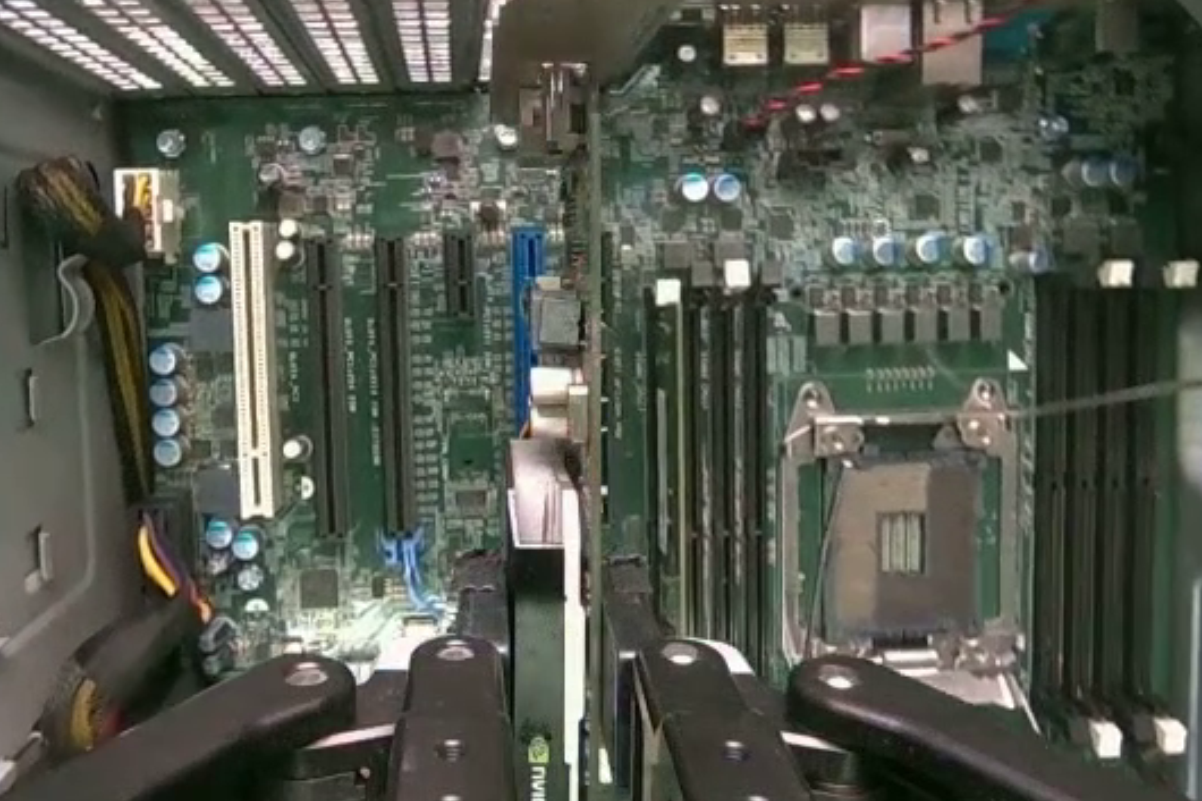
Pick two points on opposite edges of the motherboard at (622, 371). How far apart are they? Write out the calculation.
True size ~ 31.5 cm
Edge pixels: (152, 374), (1168, 368)
Size in the image = sqrt((1168 - 152)**2 + (374 - 368)**2) = 1016 px
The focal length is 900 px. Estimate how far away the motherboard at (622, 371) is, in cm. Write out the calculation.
Distance from the camera = focal length * true size / size in the image = 900 * 31.5 / 1016 = 27.9 cm
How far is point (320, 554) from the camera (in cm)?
27.1
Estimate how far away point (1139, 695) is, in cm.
28.2
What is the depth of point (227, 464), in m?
0.268
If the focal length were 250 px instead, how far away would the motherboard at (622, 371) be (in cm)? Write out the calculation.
Distance from the camera = focal length * true size / size in the image = 250 * 31.5 / 1016 = 7.8 cm
